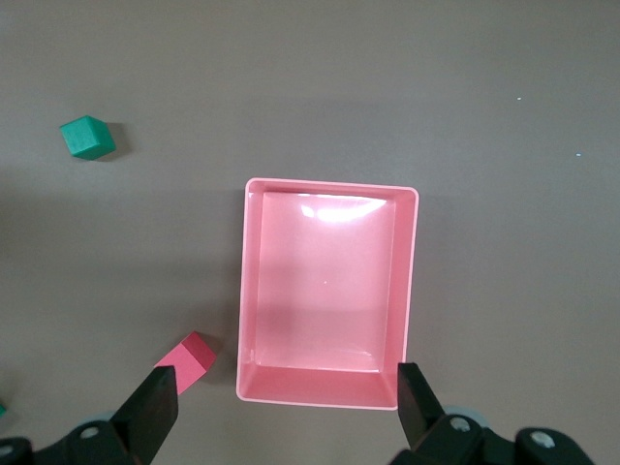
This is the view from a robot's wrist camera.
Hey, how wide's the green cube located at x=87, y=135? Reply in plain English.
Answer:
6.2 cm wide.
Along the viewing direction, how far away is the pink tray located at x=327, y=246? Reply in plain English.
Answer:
Maybe 61.7 cm.
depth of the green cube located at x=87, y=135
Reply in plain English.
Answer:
56.7 cm.
